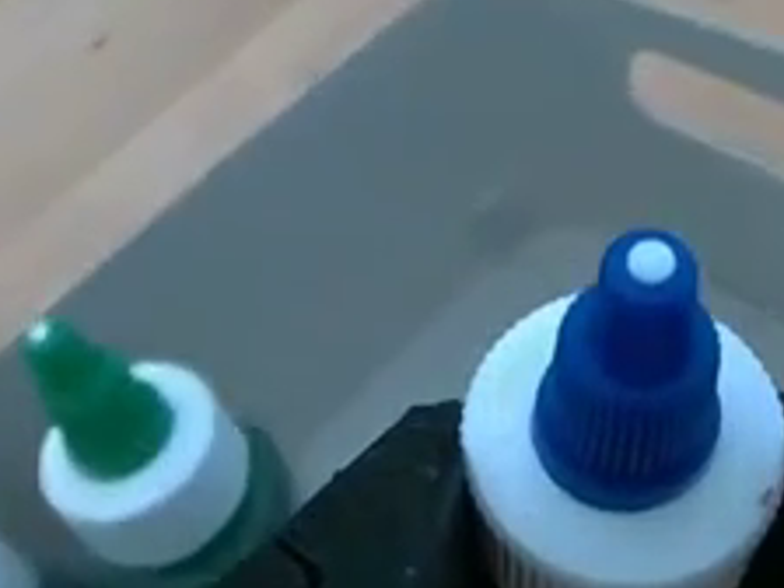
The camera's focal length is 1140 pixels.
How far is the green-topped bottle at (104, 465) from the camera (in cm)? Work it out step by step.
Physical span ≈ 2.7 cm
Endpoints: (44, 499), (218, 402)
Span in pixels = √((218 − 44)² + (499 − 402)²) = 199 px
Distance from the camera = focal length × physical span ÷ span in pixels = 1140 × 2.7 ÷ 199 = 15.5 cm
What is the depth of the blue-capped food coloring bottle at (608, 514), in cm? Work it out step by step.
Physical span ≈ 2.2 cm
Endpoints: (482, 516), (776, 512)
Span in pixels = √((776 − 482)² + (516 − 512)²) = 294 px
Distance from the camera = focal length × physical span ÷ span in pixels = 1140 × 2.2 ÷ 294 = 8.5 cm
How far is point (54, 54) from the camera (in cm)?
42.0
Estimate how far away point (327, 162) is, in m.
0.245
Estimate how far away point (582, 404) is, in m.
0.082
